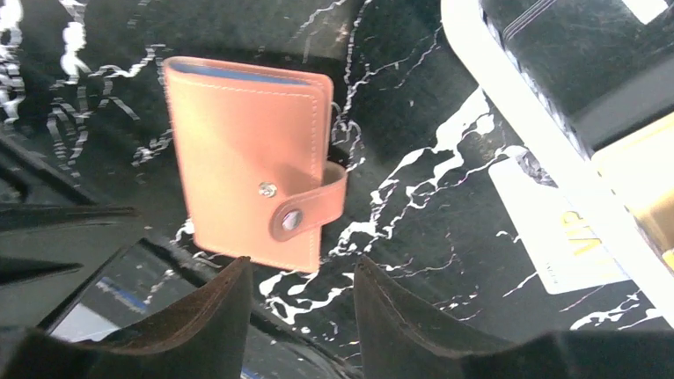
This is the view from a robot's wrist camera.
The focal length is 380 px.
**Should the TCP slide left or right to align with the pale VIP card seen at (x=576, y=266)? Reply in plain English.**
To grasp the pale VIP card seen at (x=576, y=266), the jaws have to slide right.

